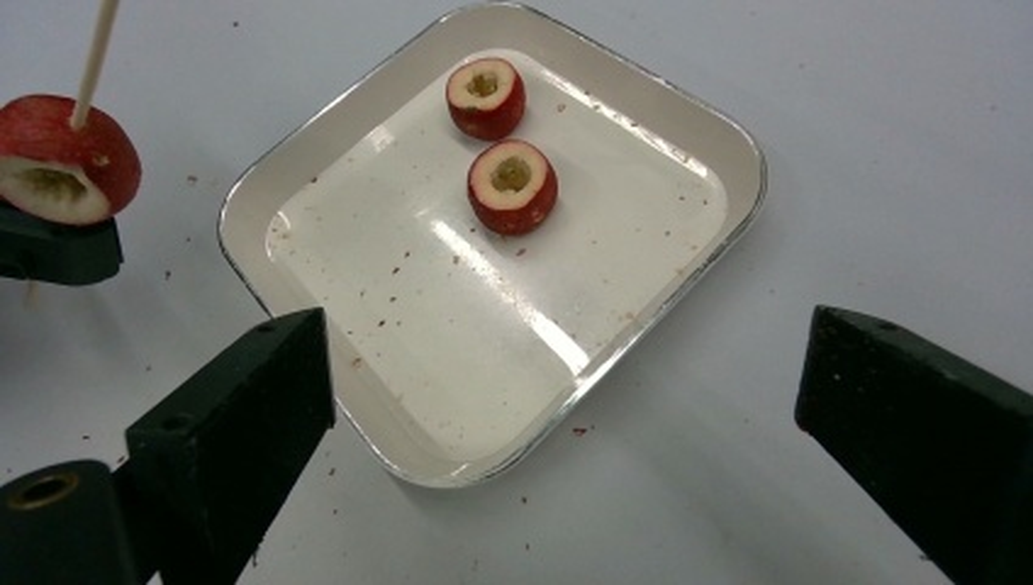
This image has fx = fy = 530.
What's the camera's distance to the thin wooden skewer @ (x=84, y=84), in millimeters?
~120 mm.
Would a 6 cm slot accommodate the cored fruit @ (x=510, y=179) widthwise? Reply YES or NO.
YES.
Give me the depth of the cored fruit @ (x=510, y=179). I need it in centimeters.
~17.9 cm.
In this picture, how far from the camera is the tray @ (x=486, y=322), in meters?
~0.172 m.
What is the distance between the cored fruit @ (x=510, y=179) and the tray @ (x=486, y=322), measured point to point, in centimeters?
~4.9 cm.
